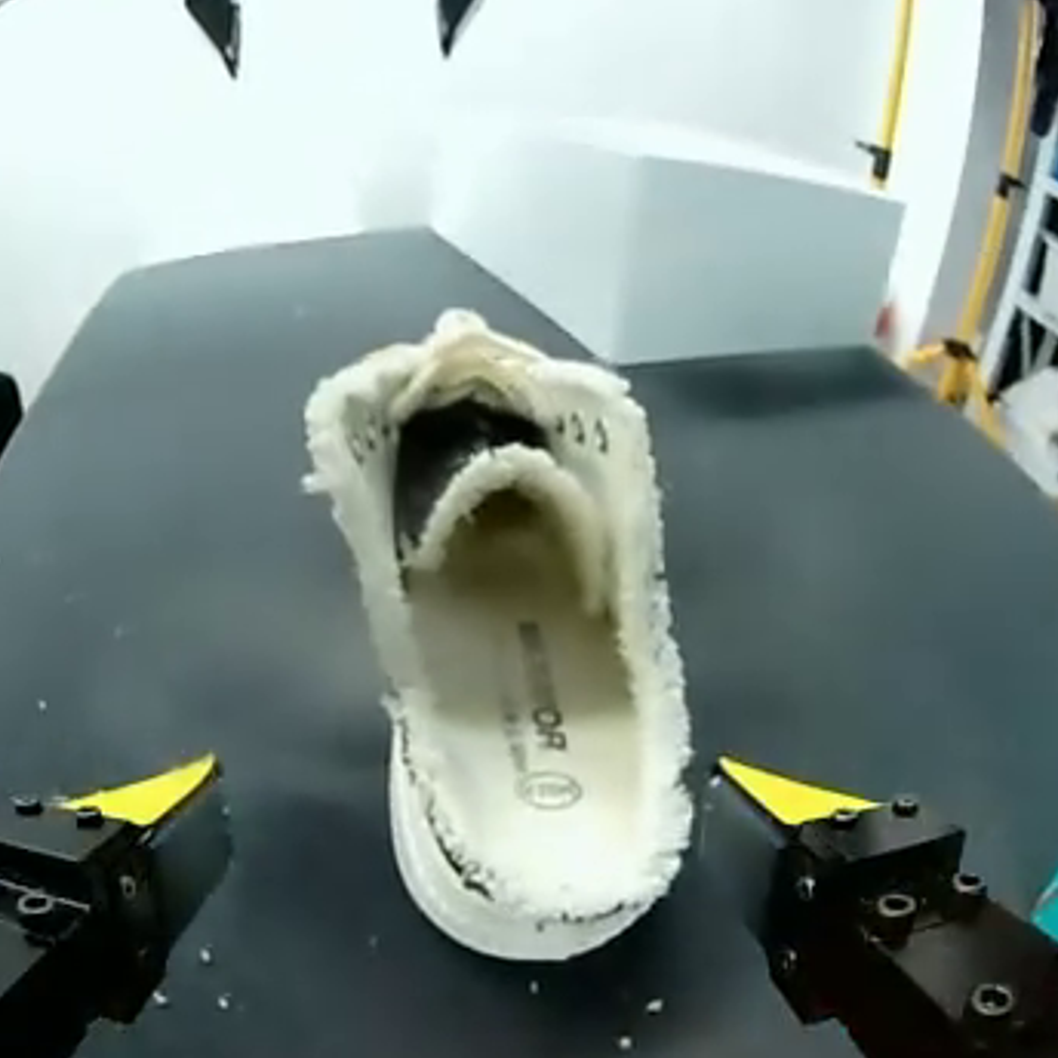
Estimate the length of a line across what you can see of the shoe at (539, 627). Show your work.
Actual size ~ 7.3 cm
Edges: (379, 667), (669, 596)
Apparent size = sqrt((669 - 379)**2 + (667 - 596)**2) = 299 px
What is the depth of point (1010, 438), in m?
1.720
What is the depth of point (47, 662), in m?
0.213
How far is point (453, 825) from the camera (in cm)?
13.4
